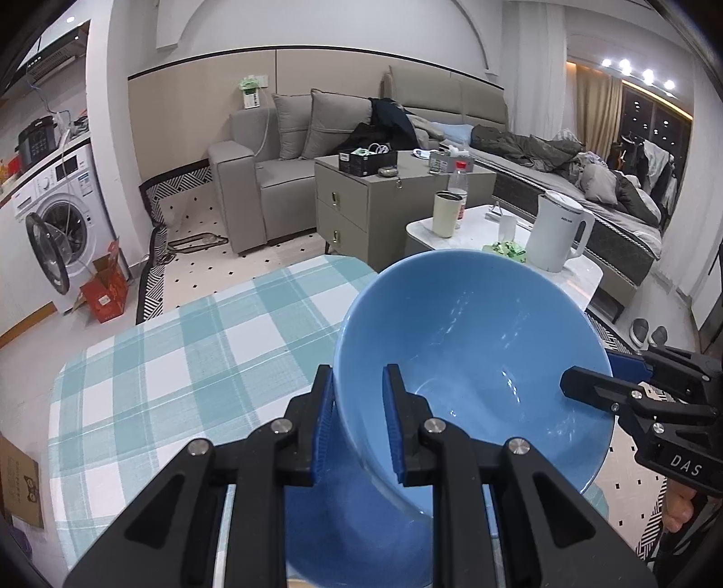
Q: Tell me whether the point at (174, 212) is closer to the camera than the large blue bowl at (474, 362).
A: Nope.
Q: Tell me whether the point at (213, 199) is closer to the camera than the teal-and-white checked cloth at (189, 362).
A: Nope.
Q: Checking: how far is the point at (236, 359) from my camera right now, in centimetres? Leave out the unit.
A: 35.7
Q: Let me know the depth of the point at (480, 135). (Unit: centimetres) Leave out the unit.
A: 177.3
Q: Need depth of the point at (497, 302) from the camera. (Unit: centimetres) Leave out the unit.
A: 18.1
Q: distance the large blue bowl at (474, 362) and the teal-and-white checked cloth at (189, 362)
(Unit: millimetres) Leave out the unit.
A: 372
